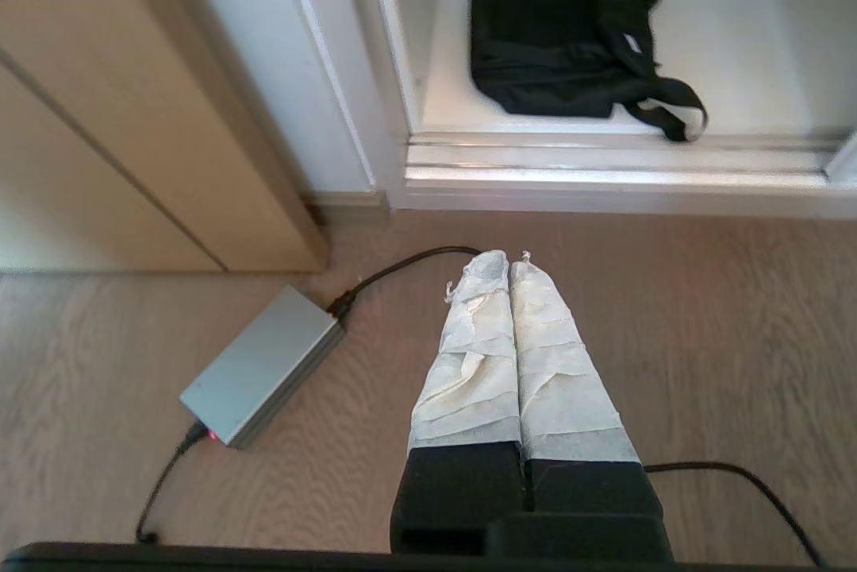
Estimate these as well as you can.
Could you tell me the width of the adapter, in mm?
=> 113
Tell me how long the adapter is, end to end. Use mm.
=> 217
What's the depth to the adapter, in mm?
=> 700
Let me check the distance from the adapter at (236,394) to the black bag at (561,50). Use mm.
=> 679
